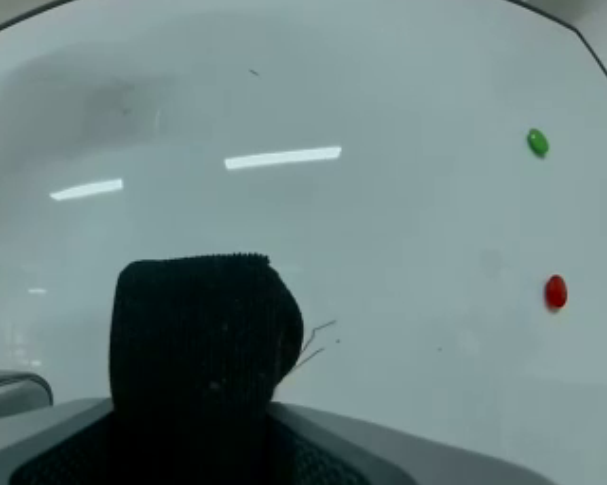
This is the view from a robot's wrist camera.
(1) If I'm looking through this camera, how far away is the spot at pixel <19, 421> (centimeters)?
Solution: 4.6
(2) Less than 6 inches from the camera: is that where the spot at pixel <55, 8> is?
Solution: nope
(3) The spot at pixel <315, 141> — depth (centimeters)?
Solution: 25.2
